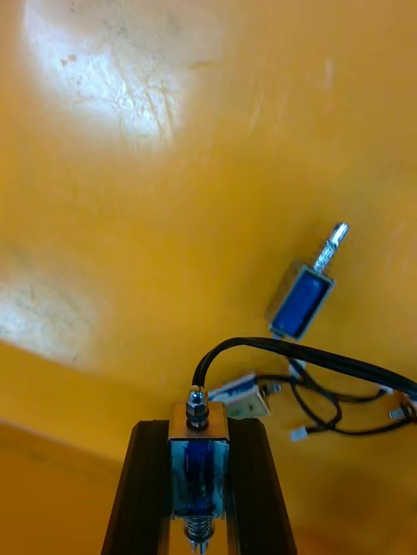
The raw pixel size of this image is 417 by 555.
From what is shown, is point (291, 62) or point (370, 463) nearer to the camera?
point (291, 62)

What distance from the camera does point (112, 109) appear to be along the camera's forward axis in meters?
0.134

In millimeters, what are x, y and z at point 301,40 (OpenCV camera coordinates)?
(37, -85, 125)

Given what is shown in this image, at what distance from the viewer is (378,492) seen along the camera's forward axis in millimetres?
193

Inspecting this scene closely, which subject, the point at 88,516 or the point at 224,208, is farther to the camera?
the point at 88,516

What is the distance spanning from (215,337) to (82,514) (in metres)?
0.109

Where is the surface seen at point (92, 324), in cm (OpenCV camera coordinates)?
(-5.2, 2.7, 16.5)

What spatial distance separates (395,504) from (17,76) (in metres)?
0.287

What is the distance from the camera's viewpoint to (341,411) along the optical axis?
176 millimetres

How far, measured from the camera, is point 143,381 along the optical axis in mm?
174

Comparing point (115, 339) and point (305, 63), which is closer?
point (305, 63)

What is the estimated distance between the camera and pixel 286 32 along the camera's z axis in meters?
0.124

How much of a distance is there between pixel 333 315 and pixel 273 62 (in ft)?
0.361

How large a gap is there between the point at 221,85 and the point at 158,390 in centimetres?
14.4

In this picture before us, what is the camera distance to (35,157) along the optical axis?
0.140 meters

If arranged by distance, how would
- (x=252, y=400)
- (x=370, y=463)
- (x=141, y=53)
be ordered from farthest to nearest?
(x=370, y=463) → (x=252, y=400) → (x=141, y=53)

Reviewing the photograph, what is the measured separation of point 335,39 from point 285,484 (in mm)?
219

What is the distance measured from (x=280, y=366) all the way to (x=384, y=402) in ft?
0.192

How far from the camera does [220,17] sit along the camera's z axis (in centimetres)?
12.3

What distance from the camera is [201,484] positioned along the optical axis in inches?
3.59

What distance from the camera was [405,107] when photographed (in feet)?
0.430

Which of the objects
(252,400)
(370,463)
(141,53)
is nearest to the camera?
(141,53)

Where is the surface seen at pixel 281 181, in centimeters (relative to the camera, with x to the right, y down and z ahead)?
(3.3, -3.6, 14.1)
